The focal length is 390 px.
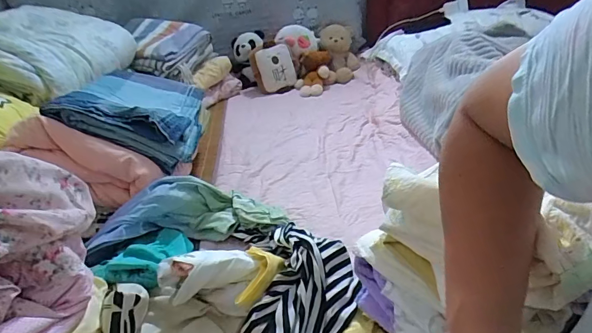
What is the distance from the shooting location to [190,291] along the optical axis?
1.851 feet

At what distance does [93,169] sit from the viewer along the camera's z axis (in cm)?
76.6

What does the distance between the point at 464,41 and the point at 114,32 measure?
1.05 meters

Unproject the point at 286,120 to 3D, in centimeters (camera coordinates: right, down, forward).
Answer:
(-3.1, -15.4, 133.5)

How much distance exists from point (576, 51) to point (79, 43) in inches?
46.65

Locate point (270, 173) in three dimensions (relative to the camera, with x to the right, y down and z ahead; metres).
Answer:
(-0.067, 0.017, 1.026)

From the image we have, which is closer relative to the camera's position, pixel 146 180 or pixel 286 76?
pixel 146 180

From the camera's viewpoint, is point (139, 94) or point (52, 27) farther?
point (52, 27)

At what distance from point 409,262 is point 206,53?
4.086 ft

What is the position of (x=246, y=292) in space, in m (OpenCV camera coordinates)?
(-0.070, 0.179, 0.559)

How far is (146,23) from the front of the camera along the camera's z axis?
1.45 meters

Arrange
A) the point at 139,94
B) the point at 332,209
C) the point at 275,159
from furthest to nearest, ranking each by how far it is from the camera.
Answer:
the point at 275,159, the point at 139,94, the point at 332,209

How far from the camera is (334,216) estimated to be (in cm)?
84.6

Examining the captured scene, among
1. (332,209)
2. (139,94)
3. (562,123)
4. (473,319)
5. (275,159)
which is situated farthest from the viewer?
(275,159)

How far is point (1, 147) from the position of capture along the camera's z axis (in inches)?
28.70

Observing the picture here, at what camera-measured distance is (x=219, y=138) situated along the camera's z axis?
1204 millimetres

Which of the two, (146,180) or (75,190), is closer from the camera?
(75,190)

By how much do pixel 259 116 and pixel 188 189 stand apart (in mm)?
631

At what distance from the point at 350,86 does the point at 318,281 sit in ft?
3.89

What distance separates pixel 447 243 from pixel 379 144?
835mm

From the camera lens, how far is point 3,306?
41.3cm

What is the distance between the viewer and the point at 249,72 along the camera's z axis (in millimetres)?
1641

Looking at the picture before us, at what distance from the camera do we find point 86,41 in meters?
1.11
